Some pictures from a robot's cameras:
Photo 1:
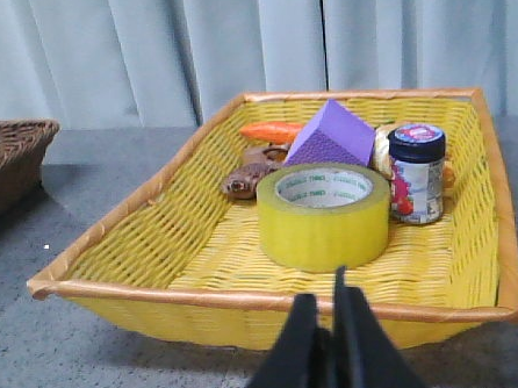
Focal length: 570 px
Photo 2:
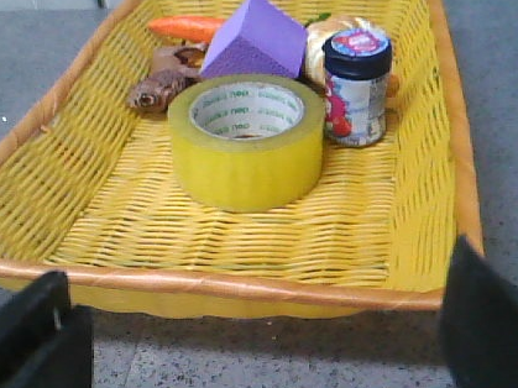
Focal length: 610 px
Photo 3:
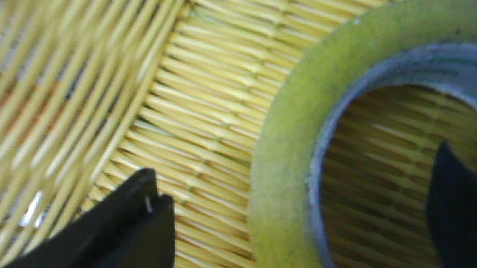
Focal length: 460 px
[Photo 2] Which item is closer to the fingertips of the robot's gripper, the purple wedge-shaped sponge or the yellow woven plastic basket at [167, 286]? yellow woven plastic basket
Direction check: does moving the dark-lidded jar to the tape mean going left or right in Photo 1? left
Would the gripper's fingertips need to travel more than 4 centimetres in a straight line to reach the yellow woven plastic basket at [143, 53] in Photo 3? Yes.
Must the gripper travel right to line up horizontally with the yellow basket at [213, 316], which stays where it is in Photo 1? No.
